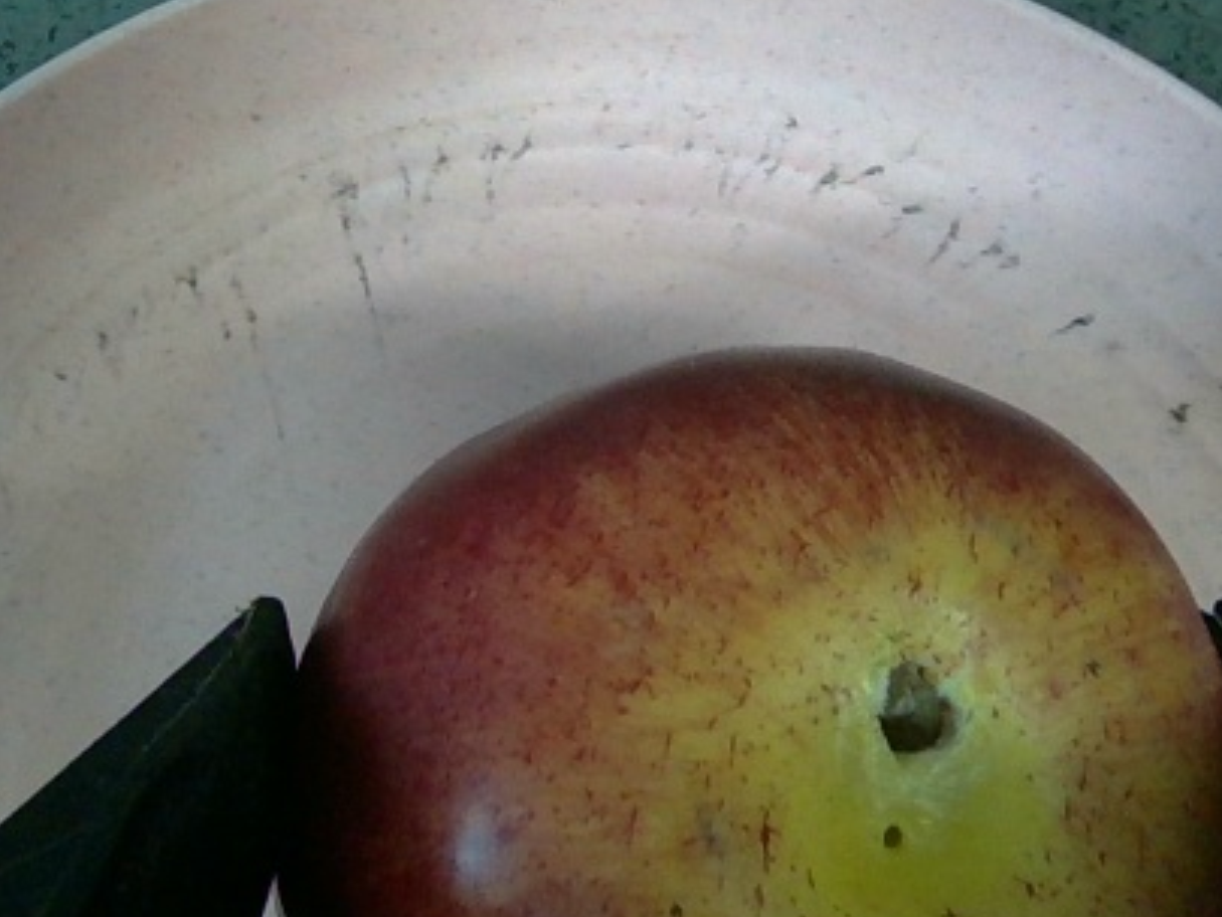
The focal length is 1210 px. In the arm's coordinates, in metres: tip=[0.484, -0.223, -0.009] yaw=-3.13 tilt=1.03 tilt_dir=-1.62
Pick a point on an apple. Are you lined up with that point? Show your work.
Apple: pixel (767, 740)
Going straight down, the gripper lands at: (728, 648)
Error right in the image ≈ -0.003 m
Error up in the image ≈ -0.013 m
Image right, in the arm's axes = (cos(yaw), sin(yaw)) = (cos(-3.13), sin(-3.13)) = (-1.000, -0.012)
Image up, in the arm's axes = (-sin(yaw), cos(yaw)) = (0.012, -1.000)
Move = error right × image right + error up × image up = -0.003 × (-1.000, -0.012) + (-0.013) × (0.012, -1.000) = (0.003, 0.013) m
Target = tip + move = (0.484, -0.223) + (0.003, 0.013) = (0.487, -0.210) m
Distance to move = √(0.003² + 0.013²) = 0.013 m
Lined up (within 0.02 m)? 0.013 < 0.02, so yes
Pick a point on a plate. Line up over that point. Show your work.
Plate: pixel (98, 384)
Going straight down, the gripper lands at: (728, 648)
Error right in the image ≈ -0.071 m
Error up in the image ≈ 0.044 m
Image right, in the arm's axes = (cos(yaw), sin(yaw)) = (cos(-3.13), sin(-3.13)) = (-1.000, -0.012)
Image up, in the arm's axes = (-sin(yaw), cos(yaw)) = (0.012, -1.000)
Move = error right × image right + error up × image up = -0.071 × (-1.000, -0.012) + 0.044 × (0.012, -1.000) = (0.072, -0.043) m
Target = tip + move = (0.484, -0.223) + (0.072, -0.043) = (0.556, -0.266) m
Distance to move = √(0.072² + (-0.043)²) = 0.084 m
Already lined up (within 0.02 m)? 0.084 ≥ 0.02, so no
